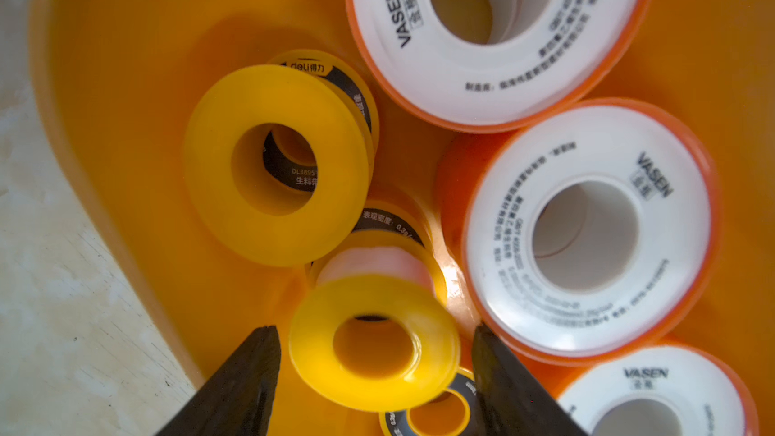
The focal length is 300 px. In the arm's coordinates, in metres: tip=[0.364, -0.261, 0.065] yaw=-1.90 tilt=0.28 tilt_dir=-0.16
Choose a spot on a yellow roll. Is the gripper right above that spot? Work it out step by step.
Yellow roll: pixel (372, 301)
Where the gripper would land: (367, 347)
Offset right in the image ≈ 0.001 m
Offset up in the image ≈ 0.018 m
Image right, in the arm's axes = (cos(yaw), sin(yaw)) = (cos(-1.90), sin(-1.90)) = (-0.323, -0.946)
Image up, in the arm's axes = (-sin(yaw), cos(yaw)) = (0.946, -0.323)
Move = offset right × image right + offset up × image up = 0.001 × (-0.323, -0.946) + 0.018 × (0.946, -0.323) = (0.017, -0.007) m
New position = tip + move = (0.364, -0.261) + (0.017, -0.007) = (0.381, -0.268) m
Length of the move = √(0.017² + (-0.007)²) = 0.018 m
Lined up (within 0.02 m)? 0.018 < 0.02, so yes
